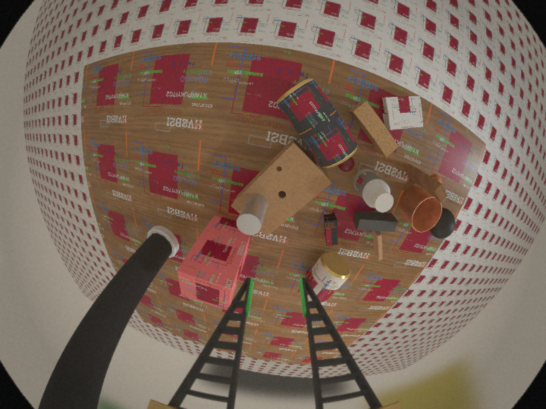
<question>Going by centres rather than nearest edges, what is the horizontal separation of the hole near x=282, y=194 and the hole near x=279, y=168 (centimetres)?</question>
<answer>4</answer>
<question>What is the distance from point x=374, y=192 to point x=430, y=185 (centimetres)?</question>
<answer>10</answer>
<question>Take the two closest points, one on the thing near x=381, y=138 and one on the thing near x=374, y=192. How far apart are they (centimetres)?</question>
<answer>3</answer>
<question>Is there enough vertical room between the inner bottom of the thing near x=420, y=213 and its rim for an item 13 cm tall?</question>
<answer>no</answer>
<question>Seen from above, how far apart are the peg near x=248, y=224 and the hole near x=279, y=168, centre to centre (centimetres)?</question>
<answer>7</answer>
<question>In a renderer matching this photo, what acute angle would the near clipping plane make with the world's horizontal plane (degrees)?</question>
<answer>27</answer>
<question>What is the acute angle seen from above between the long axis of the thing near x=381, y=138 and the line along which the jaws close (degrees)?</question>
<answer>45</answer>
